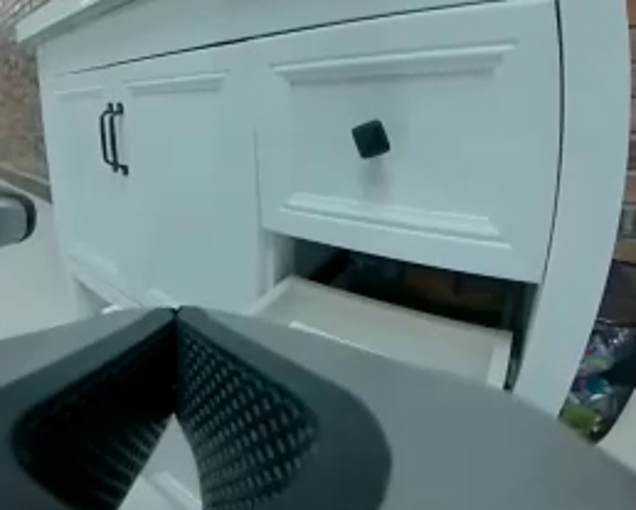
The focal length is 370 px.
[INFO] the drawer located at (400, 333) → the surface at (338, 183) length: 18.2cm.
[INFO] the surface at (13, 134) → the surface at (159, 35) length: 251.2cm.
[INFO] the surface at (393, 119) → the surface at (400, 30) length: 7.6cm.
[INFO] the surface at (523, 89) → the surface at (193, 35) length: 35.6cm.
[INFO] deeper of the surface at (13, 134) and the drawer located at (400, 333): The surface at (13, 134).
[INFO] the surface at (393, 119) depth estimate: 32.4cm.
